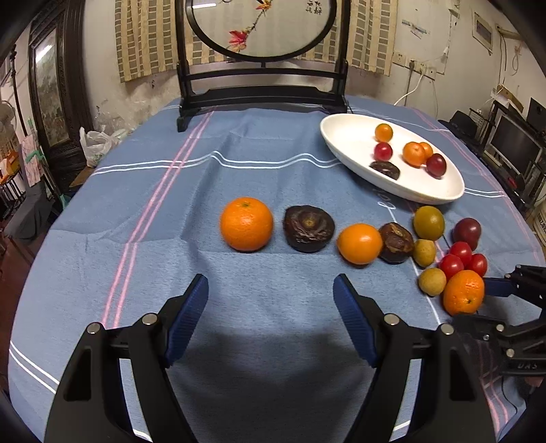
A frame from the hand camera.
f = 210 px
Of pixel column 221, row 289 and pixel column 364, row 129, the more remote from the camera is pixel column 364, row 129.
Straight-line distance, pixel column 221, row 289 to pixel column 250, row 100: 40.4 centimeters.
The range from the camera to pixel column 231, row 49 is 30.4 centimeters.
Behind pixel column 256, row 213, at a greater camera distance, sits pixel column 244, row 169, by 9.3 centimeters.
